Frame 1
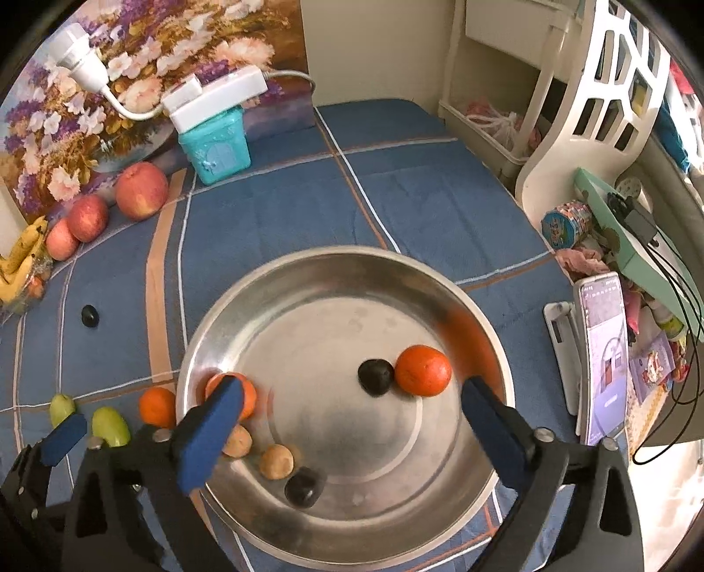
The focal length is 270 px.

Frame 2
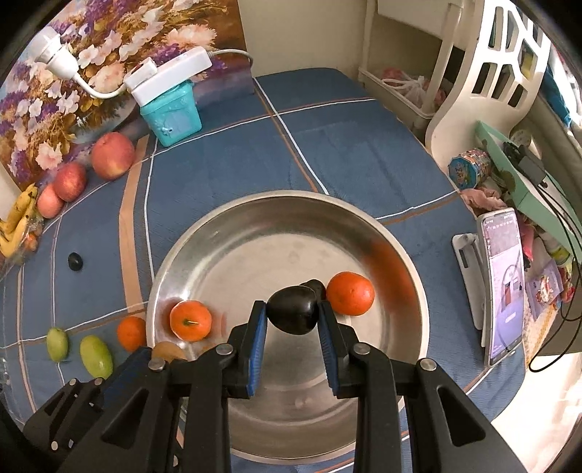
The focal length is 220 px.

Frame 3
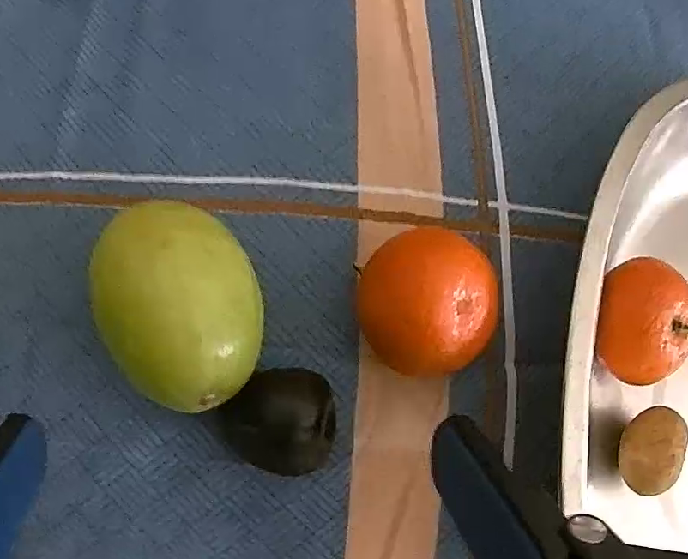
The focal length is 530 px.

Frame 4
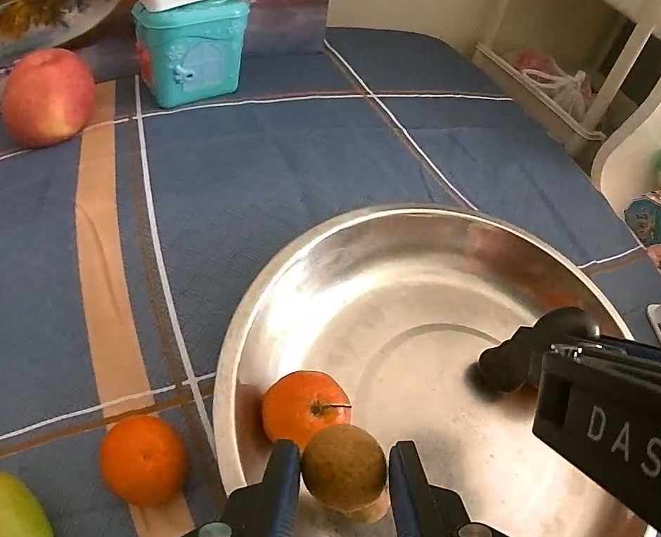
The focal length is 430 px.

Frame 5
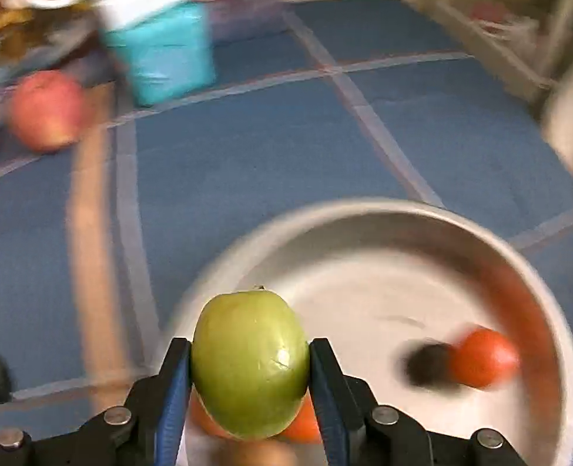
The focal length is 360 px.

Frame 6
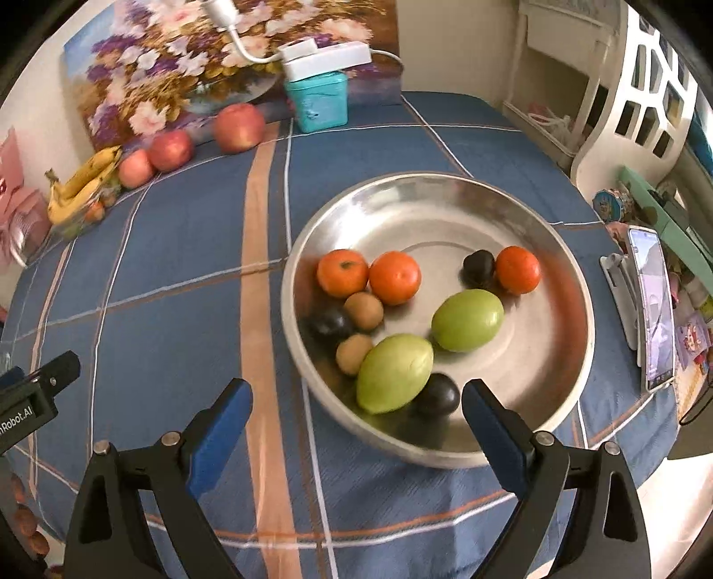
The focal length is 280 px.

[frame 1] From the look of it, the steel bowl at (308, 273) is 21 centimeters from the camera.
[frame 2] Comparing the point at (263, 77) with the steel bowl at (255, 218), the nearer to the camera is the steel bowl at (255, 218).
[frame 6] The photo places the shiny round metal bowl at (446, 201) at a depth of 23 centimeters.
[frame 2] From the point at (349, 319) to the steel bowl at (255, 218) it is 13 centimeters.
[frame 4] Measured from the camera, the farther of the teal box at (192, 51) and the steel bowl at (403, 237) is the teal box.
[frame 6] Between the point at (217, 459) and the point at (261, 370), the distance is 11 centimeters.
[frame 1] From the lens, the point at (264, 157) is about 31 centimeters away.
